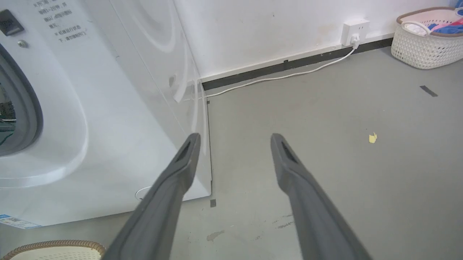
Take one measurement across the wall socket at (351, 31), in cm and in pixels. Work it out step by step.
True size: about 10.9 cm
Endpoints: (342, 30), (366, 34)
Size in pixels = sqrt((366 - 342)^2 + (34 - 30)^2) = 24 px
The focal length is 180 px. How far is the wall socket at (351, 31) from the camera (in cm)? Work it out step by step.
Depth = focal length * true size / size in pixels = 180 * 10.9 / 24 = 81.8 cm
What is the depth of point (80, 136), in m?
0.290
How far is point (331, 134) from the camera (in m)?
0.588
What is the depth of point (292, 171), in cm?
8.9
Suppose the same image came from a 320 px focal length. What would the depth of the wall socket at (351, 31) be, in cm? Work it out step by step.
Depth = focal length * true size / size in pixels = 320 * 10.9 / 24 = 145.3 cm
